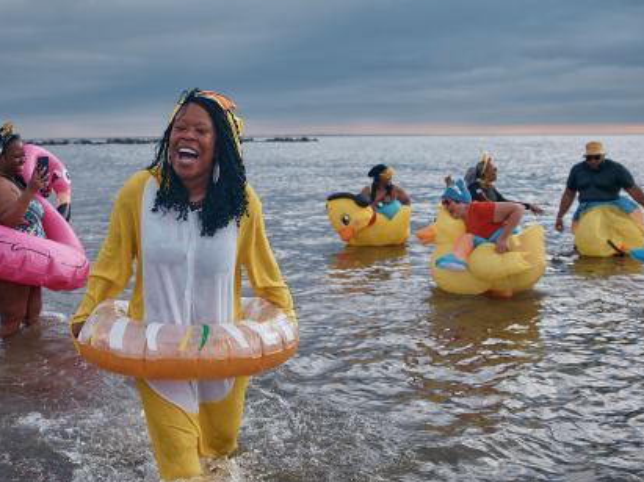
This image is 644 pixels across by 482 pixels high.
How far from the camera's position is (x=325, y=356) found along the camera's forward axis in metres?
6.81

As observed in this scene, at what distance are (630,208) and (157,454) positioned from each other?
33.1ft

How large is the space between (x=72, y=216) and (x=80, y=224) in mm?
2255

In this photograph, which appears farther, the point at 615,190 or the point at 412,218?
the point at 412,218

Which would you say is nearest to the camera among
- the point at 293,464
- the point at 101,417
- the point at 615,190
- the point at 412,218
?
the point at 293,464

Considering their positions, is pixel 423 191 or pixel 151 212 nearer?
pixel 151 212

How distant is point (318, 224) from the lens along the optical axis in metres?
18.6

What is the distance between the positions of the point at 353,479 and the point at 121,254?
196cm

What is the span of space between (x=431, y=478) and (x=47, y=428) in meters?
2.82

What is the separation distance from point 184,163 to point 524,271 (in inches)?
251

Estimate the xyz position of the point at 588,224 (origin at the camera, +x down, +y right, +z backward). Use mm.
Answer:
(-272, 4457, -11804)

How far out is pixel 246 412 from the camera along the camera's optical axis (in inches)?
211

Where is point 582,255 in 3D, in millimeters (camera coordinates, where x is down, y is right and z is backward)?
(262, 4512, -12220)

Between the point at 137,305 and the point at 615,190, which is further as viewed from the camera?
the point at 615,190

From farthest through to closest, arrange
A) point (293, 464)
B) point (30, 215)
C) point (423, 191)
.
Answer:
1. point (423, 191)
2. point (30, 215)
3. point (293, 464)

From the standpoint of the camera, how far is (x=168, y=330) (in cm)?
337

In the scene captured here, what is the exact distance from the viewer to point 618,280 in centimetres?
1007

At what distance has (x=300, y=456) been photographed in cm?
455

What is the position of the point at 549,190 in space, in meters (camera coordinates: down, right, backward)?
(-2.24, 10.02, -31.12)

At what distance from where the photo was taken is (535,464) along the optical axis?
443cm

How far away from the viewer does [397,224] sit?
13333 mm

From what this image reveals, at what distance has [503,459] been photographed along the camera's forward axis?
4505 millimetres

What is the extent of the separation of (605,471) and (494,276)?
4488 mm
